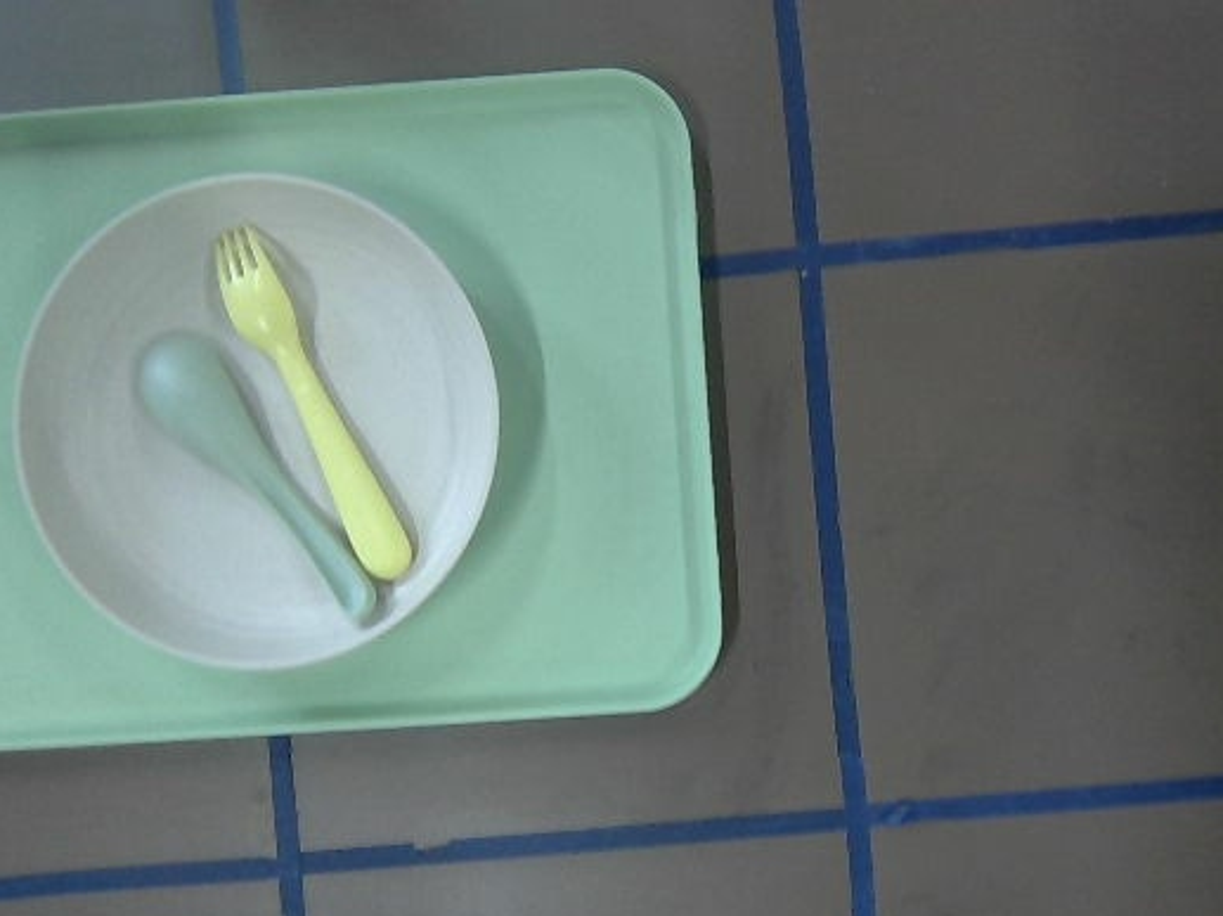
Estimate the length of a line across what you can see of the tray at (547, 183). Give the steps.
Physical size: about 27.2 cm
Opposite edges: (322, 92), (360, 727)
Size in the image = sqrt((360 - 322)^2 + (727 - 92)^2) = 636 px
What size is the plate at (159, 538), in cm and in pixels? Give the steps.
Physical size: about 20.5 cm
Opposite edges: (256, 176), (256, 668)
Size in the image = 668 - 176 = 492 px
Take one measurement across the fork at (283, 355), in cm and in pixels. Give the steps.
Physical size: about 16.4 cm
Opposite edges: (223, 232), (394, 579)
Size in the image = sqrt((394 - 223)^2 + (579 - 232)^2) = 387 px
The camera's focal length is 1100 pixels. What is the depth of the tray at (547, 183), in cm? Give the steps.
Depth = focal length * physical size / size in the image = 1100 * 27.2 / 636 = 47.0 cm
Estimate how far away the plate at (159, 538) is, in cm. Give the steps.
Depth = focal length * physical size / size in the image = 1100 * 20.5 / 492 = 45.8 cm
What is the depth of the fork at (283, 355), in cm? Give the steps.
Depth = focal length * physical size / size in the image = 1100 * 16.4 / 387 = 46.6 cm
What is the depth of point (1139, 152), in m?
0.468
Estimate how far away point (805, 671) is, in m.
0.472
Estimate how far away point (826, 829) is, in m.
0.473
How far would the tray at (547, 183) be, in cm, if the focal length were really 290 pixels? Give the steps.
Depth = focal length * physical size / size in the image = 290 * 27.2 / 636 = 12.4 cm
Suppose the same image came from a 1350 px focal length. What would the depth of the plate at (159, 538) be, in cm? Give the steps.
Depth = focal length * physical size / size in the image = 1350 * 20.5 / 492 = 56.2 cm
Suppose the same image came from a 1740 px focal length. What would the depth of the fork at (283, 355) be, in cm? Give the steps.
Depth = focal length * physical size / size in the image = 1740 * 16.4 / 387 = 73.7 cm
